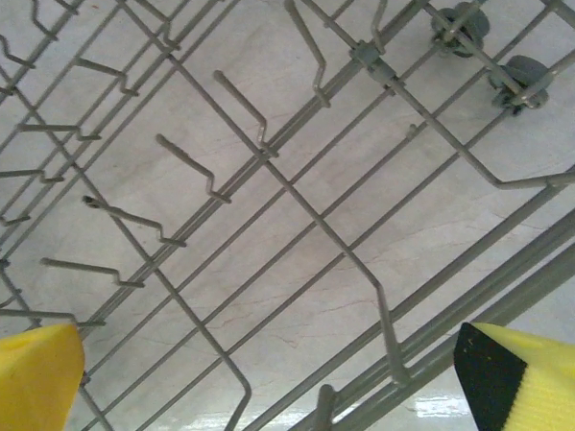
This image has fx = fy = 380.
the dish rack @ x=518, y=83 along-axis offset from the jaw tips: 15.1 centimeters
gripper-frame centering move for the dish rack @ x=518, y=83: 14.1 centimeters right / 4.0 centimeters up
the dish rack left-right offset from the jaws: 14.1 centimeters right
